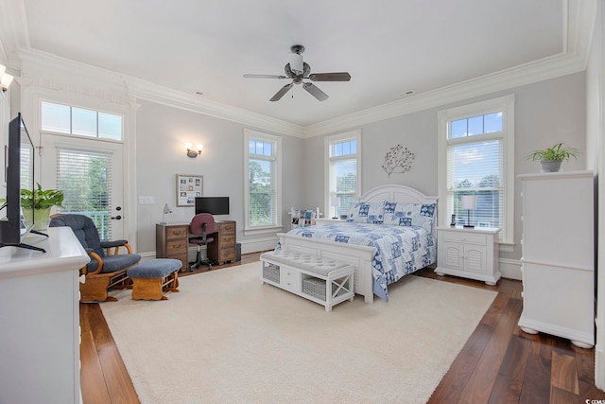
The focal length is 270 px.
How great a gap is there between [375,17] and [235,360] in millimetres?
3370

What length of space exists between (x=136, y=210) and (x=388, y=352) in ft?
13.6

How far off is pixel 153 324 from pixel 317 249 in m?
2.04

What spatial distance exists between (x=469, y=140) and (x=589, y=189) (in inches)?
96.1

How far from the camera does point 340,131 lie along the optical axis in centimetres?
625

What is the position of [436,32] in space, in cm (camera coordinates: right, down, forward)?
(148, -188, 301)

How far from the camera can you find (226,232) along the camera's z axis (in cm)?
499

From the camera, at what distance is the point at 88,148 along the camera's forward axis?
3936 millimetres

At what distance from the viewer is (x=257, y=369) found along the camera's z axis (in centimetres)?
190

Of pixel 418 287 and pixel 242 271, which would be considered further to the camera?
pixel 242 271

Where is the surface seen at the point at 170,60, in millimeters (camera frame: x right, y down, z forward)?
(-1752, -1884, 3605)

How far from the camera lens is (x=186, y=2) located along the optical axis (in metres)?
2.55

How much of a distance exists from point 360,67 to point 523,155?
105 inches

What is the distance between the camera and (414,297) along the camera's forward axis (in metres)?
3.29

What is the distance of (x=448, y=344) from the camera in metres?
2.23

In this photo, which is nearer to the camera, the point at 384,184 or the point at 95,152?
the point at 95,152

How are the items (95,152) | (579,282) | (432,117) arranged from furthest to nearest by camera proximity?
1. (432,117)
2. (95,152)
3. (579,282)

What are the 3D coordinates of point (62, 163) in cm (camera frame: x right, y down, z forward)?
(-331, -54, 375)

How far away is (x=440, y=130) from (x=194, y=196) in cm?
456

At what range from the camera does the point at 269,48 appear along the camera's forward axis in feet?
10.9

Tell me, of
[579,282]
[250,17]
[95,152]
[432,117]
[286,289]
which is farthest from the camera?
[432,117]

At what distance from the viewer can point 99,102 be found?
405 cm

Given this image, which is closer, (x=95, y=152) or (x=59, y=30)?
(x=59, y=30)
